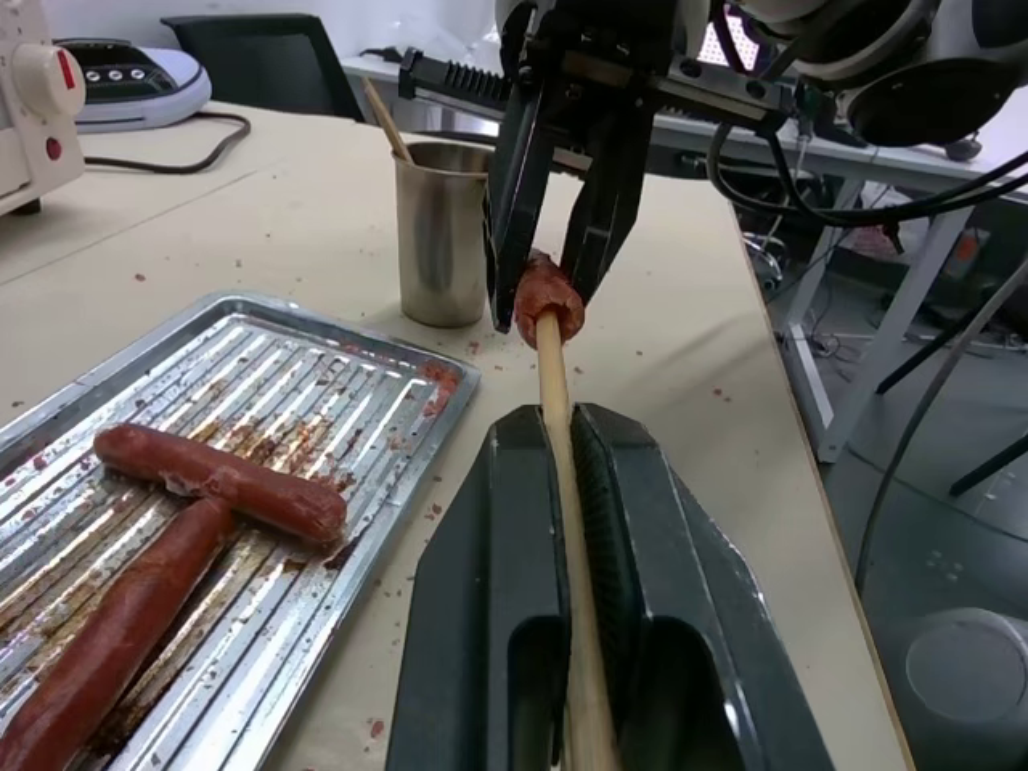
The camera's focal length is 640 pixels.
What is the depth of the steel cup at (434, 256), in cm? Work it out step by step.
Real span: about 10.0 cm
Opposite edges: (433, 326), (437, 143)
Apparent span = sqrt((437 - 433)^2 + (326 - 143)^2) = 183 px
Distance from the camera = focal length * real span / apparent span = 640 * 10.0 / 183 = 35.0 cm
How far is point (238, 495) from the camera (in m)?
0.213
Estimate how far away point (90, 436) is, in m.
0.244
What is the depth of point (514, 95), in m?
0.175
